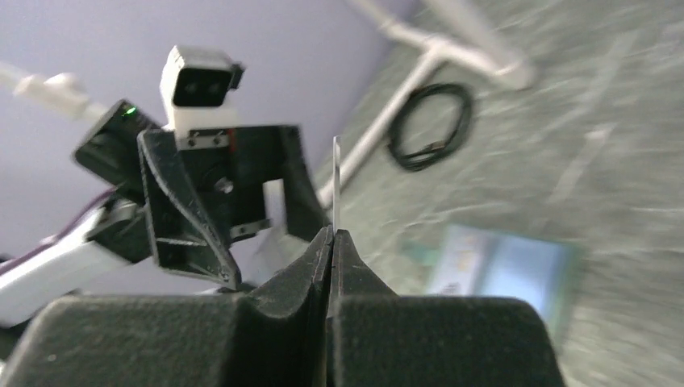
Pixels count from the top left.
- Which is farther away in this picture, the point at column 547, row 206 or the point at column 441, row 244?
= point at column 441, row 244
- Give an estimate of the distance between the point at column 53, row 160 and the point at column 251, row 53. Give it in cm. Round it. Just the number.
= 39
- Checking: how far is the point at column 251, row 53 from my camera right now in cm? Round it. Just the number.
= 67
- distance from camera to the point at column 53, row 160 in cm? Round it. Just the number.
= 60
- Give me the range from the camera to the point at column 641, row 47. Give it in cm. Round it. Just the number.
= 36
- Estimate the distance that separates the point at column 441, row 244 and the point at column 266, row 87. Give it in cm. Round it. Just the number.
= 47
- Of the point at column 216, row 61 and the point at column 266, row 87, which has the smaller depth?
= point at column 216, row 61
